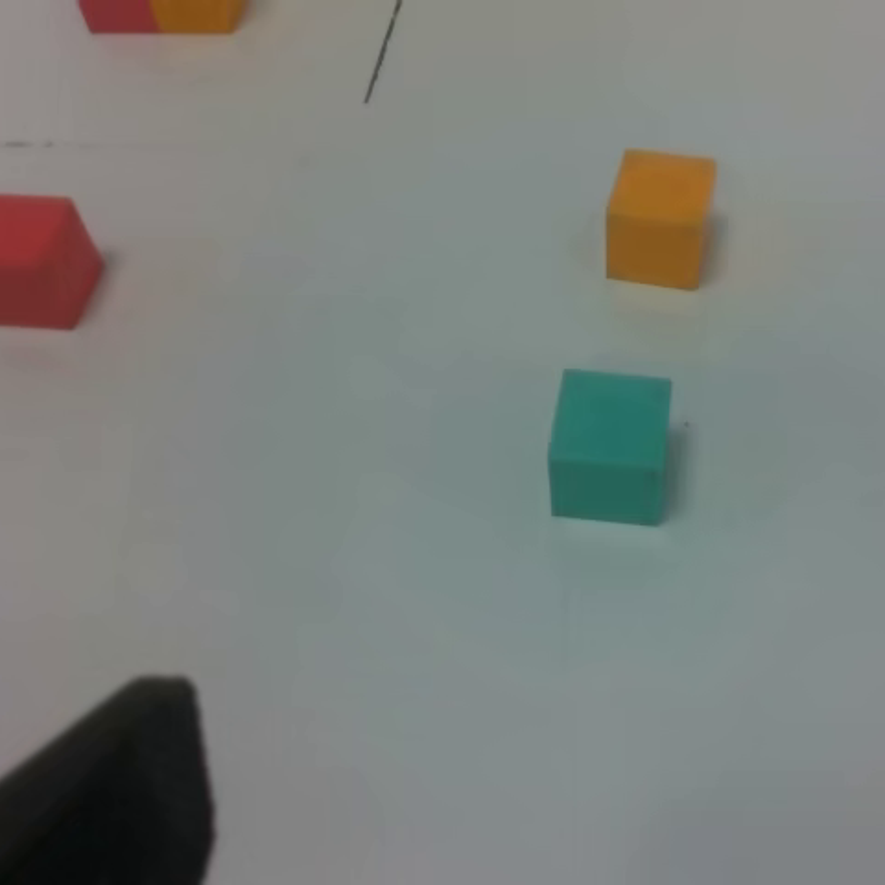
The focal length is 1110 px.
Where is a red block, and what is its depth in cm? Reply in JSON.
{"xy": [32, 262], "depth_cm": 45.2}
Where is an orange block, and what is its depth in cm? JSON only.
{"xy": [659, 203], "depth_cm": 46.0}
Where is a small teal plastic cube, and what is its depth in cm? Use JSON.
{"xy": [611, 434], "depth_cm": 39.0}
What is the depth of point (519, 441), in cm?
43.4
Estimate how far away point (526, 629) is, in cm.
38.3
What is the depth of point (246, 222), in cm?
52.3
